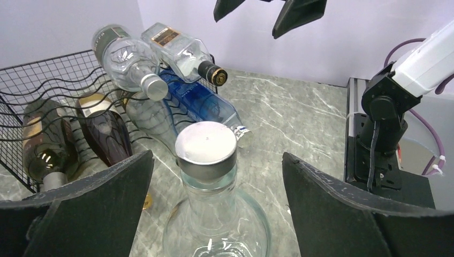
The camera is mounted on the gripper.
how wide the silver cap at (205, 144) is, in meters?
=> 0.031m
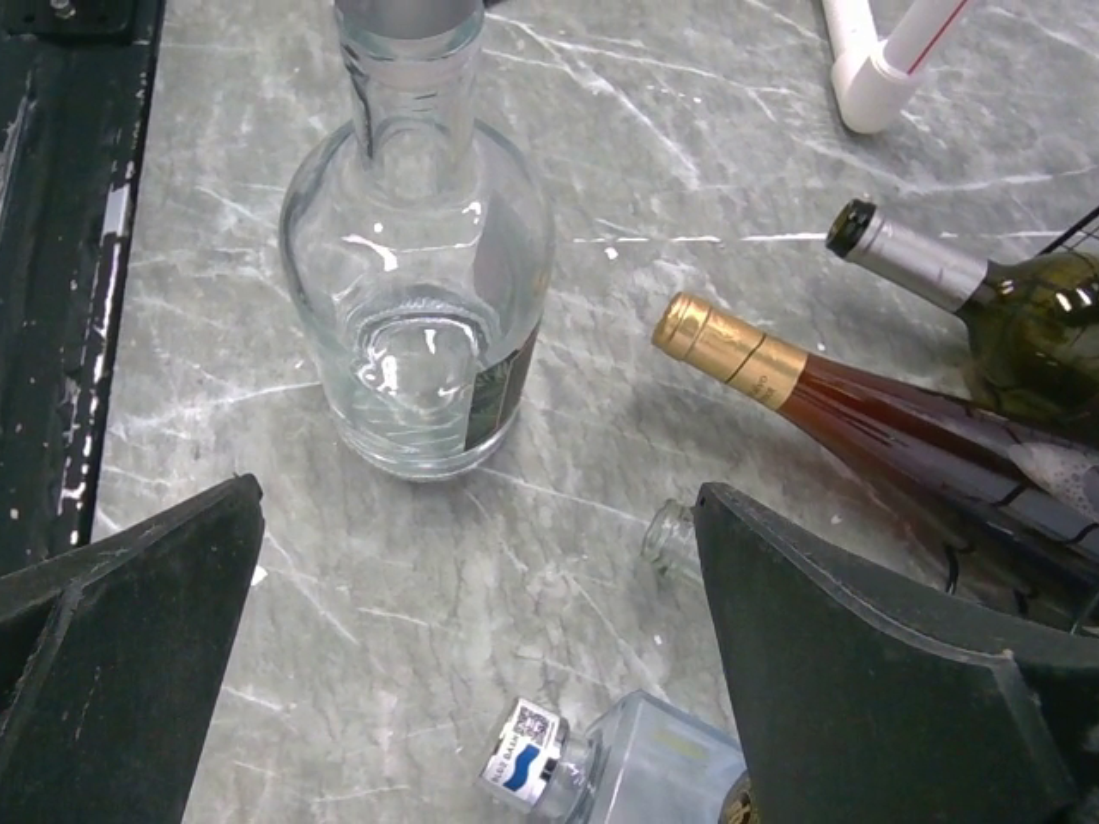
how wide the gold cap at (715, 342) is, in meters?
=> 0.027m
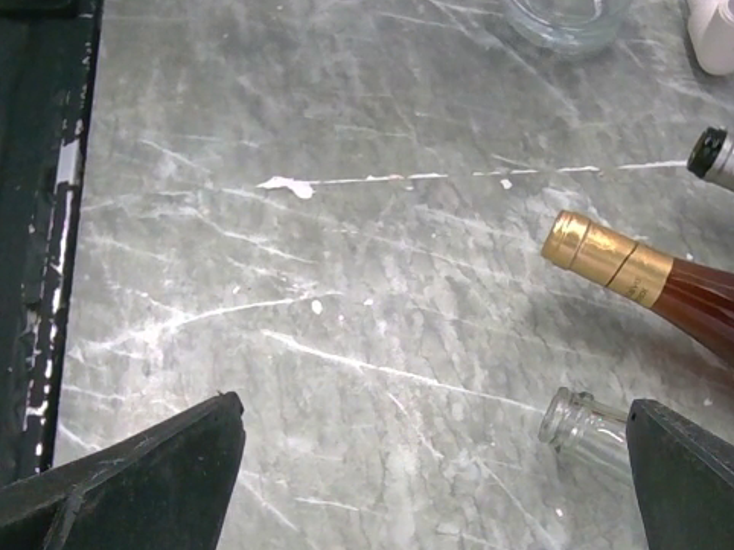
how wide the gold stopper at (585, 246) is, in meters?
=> 0.027m
